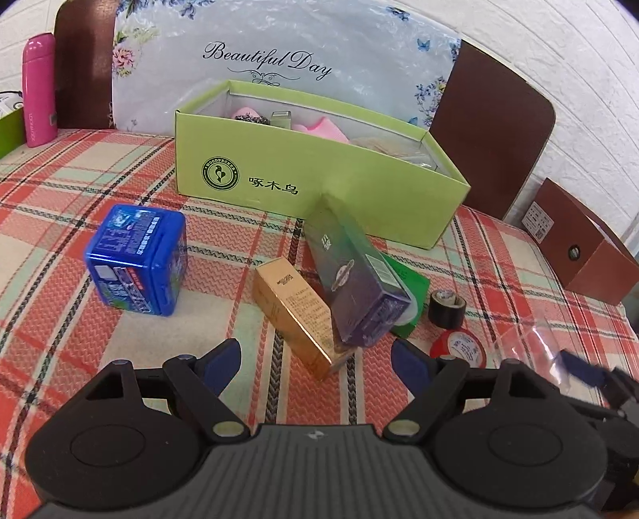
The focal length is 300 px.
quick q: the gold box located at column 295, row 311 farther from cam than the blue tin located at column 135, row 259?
Yes.

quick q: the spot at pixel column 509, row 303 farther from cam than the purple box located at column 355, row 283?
Yes.

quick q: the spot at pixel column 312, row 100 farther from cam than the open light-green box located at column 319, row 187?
Yes.

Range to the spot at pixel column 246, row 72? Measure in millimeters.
That's 325 mm.

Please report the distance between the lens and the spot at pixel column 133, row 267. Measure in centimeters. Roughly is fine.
Its depth is about 15 cm.

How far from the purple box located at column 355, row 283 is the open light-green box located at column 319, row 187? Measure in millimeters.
125 mm or so.

